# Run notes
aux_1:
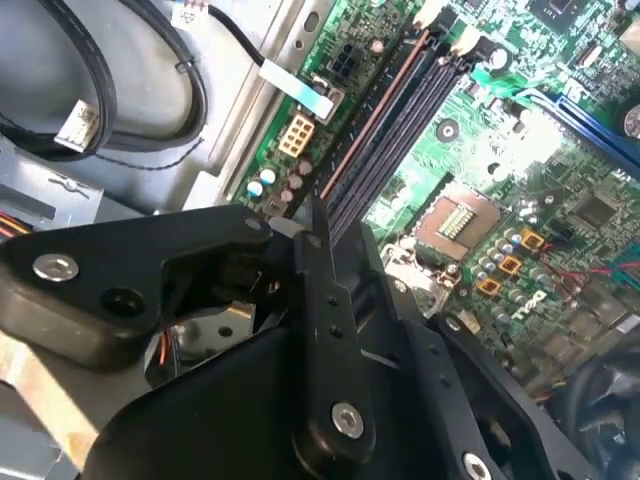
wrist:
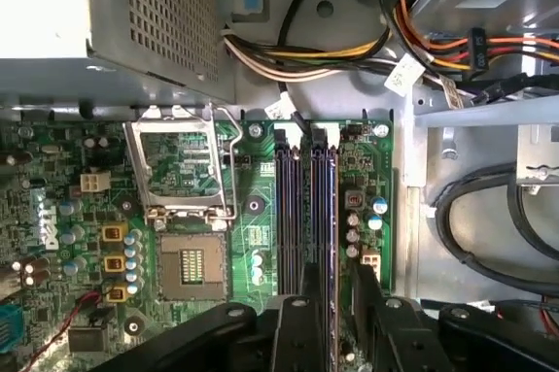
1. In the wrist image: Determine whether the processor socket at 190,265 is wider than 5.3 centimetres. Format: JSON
{"value": false}
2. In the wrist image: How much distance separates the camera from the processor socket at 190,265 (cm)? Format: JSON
{"value_cm": 22.6}
